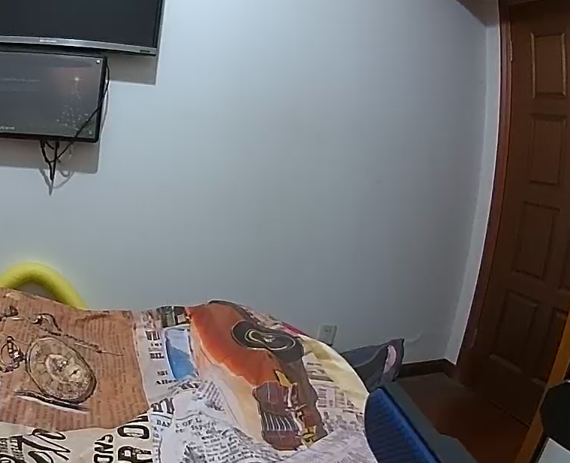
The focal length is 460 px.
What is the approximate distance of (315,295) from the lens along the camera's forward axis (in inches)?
77.05

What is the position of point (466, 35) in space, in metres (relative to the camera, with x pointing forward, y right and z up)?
(2.161, 1.011, 1.013)

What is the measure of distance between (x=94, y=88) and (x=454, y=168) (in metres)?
1.714

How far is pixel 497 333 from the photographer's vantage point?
6.959ft

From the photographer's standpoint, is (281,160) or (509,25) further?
(509,25)

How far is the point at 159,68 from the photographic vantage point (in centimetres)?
150.9

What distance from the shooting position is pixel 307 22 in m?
1.741

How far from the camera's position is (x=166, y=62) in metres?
1.516

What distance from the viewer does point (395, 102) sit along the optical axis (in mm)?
1990

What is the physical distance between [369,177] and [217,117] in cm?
72.0

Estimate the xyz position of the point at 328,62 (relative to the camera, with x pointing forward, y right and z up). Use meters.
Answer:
(1.807, 0.203, 0.684)

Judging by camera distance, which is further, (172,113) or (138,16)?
(172,113)

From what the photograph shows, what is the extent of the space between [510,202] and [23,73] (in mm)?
2177

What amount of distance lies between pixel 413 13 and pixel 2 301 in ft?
6.788

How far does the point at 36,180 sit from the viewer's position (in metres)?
1.375

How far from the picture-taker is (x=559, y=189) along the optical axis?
1858mm

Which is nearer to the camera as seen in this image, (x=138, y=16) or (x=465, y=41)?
(x=138, y=16)

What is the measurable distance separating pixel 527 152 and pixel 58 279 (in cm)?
214.8

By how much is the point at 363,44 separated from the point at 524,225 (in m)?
1.121

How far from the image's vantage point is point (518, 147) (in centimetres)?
208.6

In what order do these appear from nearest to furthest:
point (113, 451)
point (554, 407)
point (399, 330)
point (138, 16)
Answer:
1. point (554, 407)
2. point (113, 451)
3. point (138, 16)
4. point (399, 330)

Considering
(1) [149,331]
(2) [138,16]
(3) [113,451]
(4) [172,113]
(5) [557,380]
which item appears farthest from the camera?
(4) [172,113]

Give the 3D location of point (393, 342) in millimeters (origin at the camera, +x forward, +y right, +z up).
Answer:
(1908, 478, -459)
